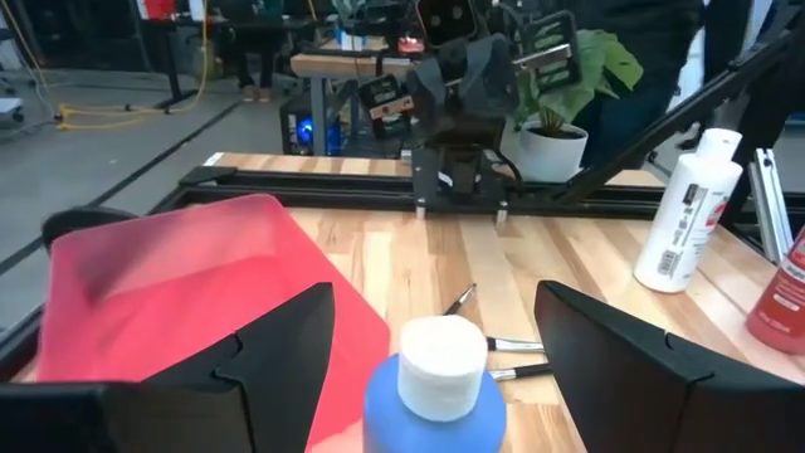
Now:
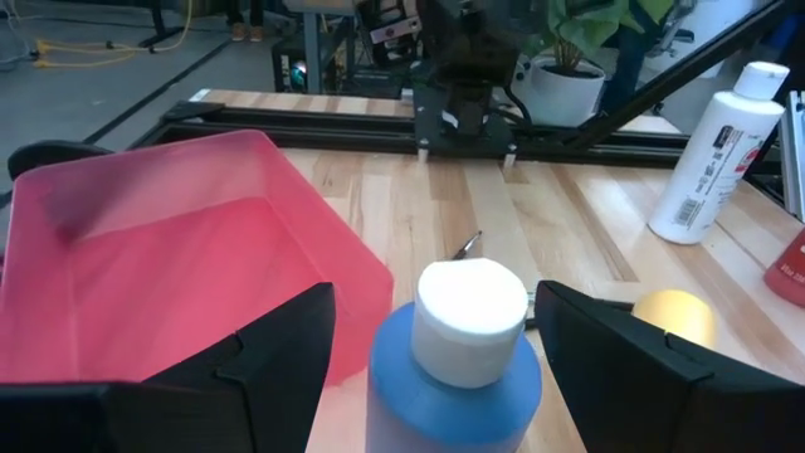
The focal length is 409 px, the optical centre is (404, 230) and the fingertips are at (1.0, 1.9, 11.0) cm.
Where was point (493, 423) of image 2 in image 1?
[464, 450]
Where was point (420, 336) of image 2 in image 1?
[404, 379]
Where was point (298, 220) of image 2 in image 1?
[303, 276]
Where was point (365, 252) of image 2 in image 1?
[365, 305]
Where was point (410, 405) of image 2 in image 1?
[397, 437]
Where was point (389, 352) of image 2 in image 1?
[380, 394]
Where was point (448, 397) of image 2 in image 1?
[427, 429]
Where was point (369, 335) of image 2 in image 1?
[365, 381]
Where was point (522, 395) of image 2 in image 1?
[489, 425]
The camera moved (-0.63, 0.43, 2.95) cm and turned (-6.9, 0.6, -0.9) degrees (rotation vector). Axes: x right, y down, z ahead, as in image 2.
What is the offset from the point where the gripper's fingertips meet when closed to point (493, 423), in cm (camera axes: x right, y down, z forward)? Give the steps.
Same point in image 1: (464, 450)
Lens distortion: small
Corrected for the turn = (464, 450) rotated by (6.9, -0.6, 0.9) degrees = (454, 391)
Disparity in x = 454 - 493 = -39 px
Pixels from centre = 454 - 404 = 50 px
Depth = (focal length * move right - pixels from centre * move ahead) / disparity = (409 * (-0.63) - 50 * 2.95) / (-39) = (-257.67 - 147.5) / (-39) = -405.17 / (-39) = 10.4 cm
Right of the camera = (x - centre x) * depth / focal length = (493 - 404) * 10.4 / 409 = 2.3 cm
Down from the camera = (y - centre y) * depth / focal length = (423 - 230) * 10.4 / 409 = 4.9 cm
From the fingertips = (right, down, depth) - fingertips = (2.3, 4.9, 10.4) - (1.0, 1.9, 11.0) = (1.3, 3.0, -0.6) cm
Is that point where the fingertips would close? no
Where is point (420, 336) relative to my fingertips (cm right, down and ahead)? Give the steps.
Same point in image 1: (404, 379)
Lens distortion: small
Corrected for the turn = (404, 379) rotated by (6.9, -0.6, 0.9) degrees = (398, 325)
Disparity in x = 398 - 420 = -22 px
Pixels from centre = 398 - 404 = -6 px
Depth = (focal length * move right - pixels from centre * move ahead) / disparity = (409 * (-0.63) - (-6) * 2.95) / (-22) = (-257.67 - (-17.7)) / (-22) = -239.97 / (-22) = 10.9 cm
Right of the camera = (x - centre x) * depth / focal length = (420 - 404) * 10.9 / 409 = 0.4 cm
Down from the camera = (y - centre y) * depth / focal length = (336 - 230) * 10.9 / 409 = 2.8 cm
From the fingertips = (right, down, depth) - fingertips = (0.4, 2.8, 10.9) - (1.0, 1.9, 11.0) = (-0.6, 0.9, -0.1) cm
Is that point where the fingertips would close? yes
